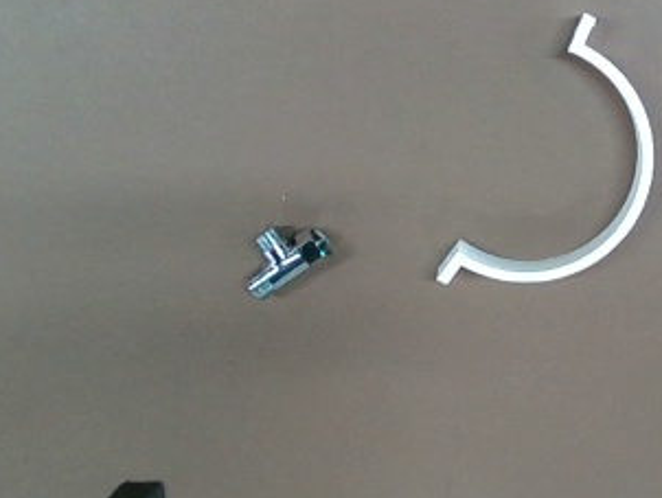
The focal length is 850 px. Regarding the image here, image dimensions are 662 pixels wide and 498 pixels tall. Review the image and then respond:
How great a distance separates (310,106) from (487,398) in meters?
0.230

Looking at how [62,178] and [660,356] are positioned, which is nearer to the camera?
[660,356]

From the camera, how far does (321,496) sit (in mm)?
624

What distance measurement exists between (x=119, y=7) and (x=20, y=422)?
30.1cm

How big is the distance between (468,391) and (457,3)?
0.260 m

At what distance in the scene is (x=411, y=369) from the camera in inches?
23.14

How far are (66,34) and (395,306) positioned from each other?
281 mm

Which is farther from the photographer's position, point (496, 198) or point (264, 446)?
point (264, 446)

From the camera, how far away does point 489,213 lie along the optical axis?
0.552 m

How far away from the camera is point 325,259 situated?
58.1cm

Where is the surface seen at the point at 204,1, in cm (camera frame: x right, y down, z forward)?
(-8.0, -16.0, 55.8)

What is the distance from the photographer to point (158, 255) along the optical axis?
60.5 centimetres

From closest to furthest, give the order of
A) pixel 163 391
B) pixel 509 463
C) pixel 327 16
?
pixel 327 16
pixel 509 463
pixel 163 391

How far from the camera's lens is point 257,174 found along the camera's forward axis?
57.8 centimetres

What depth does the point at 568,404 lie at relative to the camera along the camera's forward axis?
571mm

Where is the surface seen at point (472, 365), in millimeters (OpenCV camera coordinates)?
(97, 79, 579)

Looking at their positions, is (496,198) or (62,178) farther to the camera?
(62,178)

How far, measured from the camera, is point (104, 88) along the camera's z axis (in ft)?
1.919

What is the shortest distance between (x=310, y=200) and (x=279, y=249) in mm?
38

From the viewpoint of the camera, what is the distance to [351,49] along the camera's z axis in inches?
21.47

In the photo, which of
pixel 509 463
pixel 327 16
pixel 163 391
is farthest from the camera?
pixel 163 391

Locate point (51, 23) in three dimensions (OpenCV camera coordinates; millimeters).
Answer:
(-181, -149, 582)

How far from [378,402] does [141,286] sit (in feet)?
0.591
